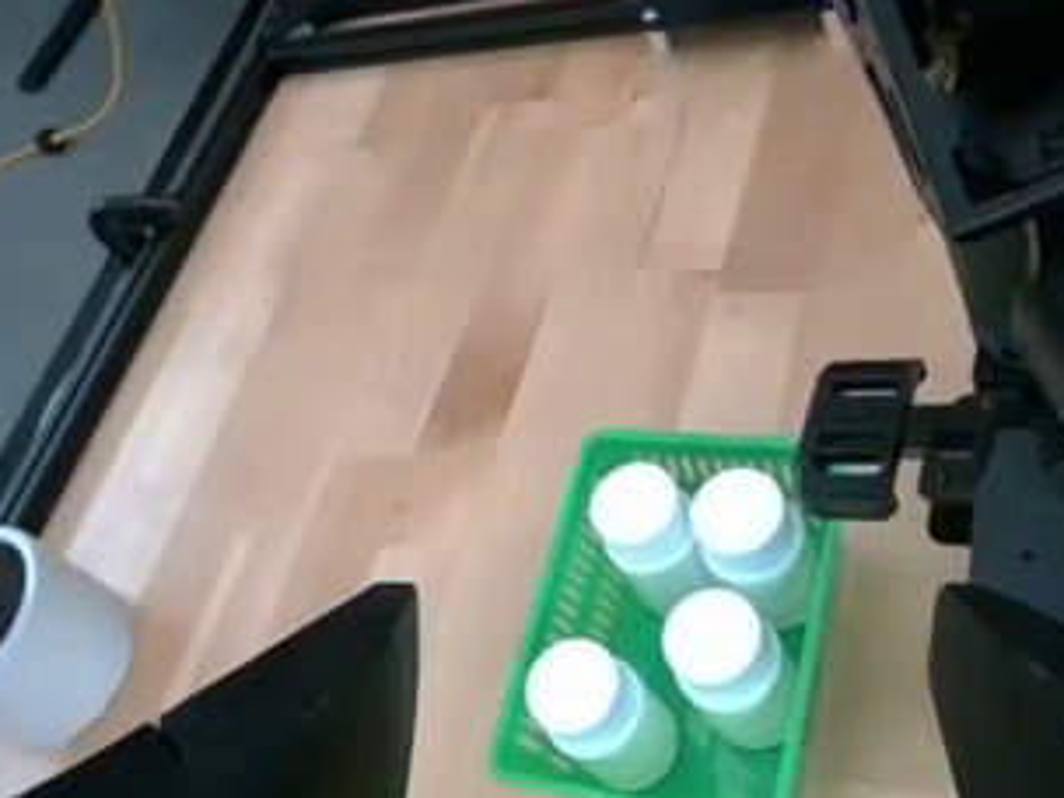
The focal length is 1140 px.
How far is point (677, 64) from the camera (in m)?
0.686
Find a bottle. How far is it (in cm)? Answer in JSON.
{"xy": [607, 722], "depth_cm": 40.7}
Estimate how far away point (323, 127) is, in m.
0.794
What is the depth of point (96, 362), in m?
0.729
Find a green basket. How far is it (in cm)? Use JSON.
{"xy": [582, 582], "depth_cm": 47.6}
